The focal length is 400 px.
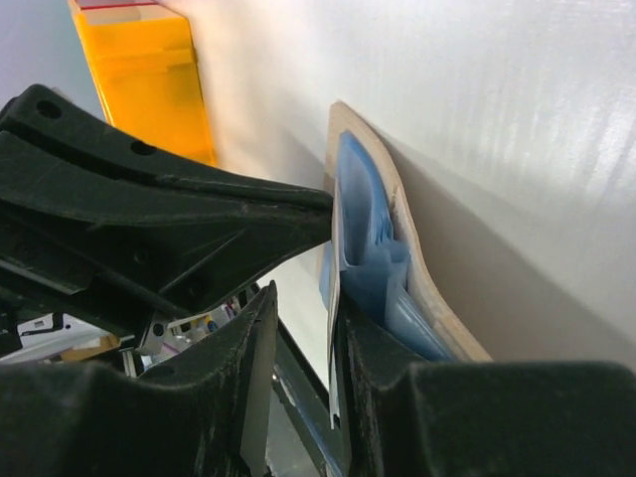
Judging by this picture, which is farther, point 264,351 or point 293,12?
point 293,12

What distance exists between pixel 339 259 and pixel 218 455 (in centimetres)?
7.6

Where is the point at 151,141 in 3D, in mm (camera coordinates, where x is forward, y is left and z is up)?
(337, 142, 83)

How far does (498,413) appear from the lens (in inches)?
1.22

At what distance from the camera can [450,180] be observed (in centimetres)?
10.9

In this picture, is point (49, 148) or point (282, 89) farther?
point (282, 89)

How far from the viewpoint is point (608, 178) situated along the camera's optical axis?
7.2 cm

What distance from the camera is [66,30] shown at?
56.5 centimetres

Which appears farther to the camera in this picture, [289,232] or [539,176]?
[289,232]

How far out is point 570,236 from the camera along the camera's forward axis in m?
0.08

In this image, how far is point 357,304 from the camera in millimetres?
128

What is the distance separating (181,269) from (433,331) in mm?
107

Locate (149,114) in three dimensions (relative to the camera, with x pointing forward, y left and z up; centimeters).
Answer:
(32.6, 14.0, 10.3)

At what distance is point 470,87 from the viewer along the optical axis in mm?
94

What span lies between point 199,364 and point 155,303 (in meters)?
0.10

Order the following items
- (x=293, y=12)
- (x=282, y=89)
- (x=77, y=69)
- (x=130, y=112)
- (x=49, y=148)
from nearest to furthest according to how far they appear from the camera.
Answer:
(x=49, y=148), (x=293, y=12), (x=282, y=89), (x=130, y=112), (x=77, y=69)

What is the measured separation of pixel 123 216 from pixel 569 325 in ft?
0.44

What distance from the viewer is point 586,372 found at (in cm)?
3.3

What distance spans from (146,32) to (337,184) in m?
0.25

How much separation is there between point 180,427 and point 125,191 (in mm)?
109

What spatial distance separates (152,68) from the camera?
1.017 feet

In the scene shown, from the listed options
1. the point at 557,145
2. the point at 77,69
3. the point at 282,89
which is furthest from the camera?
the point at 77,69

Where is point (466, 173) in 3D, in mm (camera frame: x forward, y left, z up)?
(103, -39, 17)
